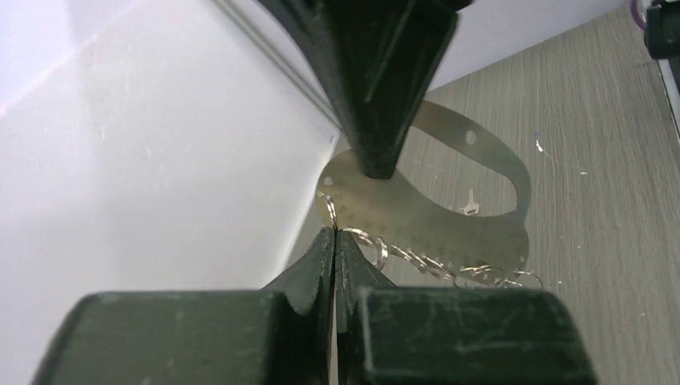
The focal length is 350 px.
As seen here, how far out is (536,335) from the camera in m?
0.032

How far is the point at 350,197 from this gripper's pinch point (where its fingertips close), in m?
0.022

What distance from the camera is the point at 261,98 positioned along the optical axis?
2.982 feet

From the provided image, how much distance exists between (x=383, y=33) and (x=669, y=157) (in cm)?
44.4

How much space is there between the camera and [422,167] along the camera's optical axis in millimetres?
699

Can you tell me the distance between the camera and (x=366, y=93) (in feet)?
0.489

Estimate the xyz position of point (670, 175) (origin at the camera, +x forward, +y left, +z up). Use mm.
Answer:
(387, -373, 22)

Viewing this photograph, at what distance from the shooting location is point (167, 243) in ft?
2.244

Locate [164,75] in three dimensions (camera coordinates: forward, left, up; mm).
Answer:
(740, 376, 256)

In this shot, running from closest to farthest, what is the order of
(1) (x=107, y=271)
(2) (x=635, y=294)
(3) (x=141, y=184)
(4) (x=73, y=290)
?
(2) (x=635, y=294) < (4) (x=73, y=290) < (1) (x=107, y=271) < (3) (x=141, y=184)

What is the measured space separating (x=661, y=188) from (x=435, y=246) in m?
0.372

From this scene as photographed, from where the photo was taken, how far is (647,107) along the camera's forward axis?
1.482 ft

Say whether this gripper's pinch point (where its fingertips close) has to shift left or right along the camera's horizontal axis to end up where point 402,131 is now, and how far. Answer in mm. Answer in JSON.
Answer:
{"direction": "right", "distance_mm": 31}

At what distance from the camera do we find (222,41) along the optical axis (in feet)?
2.800

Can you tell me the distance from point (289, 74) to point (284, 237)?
1.487 feet

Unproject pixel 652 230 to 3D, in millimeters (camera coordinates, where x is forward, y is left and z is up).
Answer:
(367, -335, -38)

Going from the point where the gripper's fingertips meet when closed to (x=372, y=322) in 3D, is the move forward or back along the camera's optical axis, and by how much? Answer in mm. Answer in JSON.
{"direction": "back", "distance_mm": 115}

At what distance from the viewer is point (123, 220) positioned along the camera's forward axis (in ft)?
2.090

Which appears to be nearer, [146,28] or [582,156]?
[582,156]

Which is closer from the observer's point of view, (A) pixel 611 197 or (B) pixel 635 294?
(B) pixel 635 294

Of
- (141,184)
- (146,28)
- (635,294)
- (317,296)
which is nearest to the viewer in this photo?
(317,296)

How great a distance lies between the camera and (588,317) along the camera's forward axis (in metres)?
0.359

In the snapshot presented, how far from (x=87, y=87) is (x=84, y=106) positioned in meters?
0.037

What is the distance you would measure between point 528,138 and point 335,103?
50.4cm

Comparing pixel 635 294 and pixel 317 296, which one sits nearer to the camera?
pixel 317 296

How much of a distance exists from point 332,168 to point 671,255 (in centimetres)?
39.1

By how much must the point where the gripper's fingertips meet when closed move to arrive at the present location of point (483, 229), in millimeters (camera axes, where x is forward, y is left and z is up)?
(49, -85, -2)
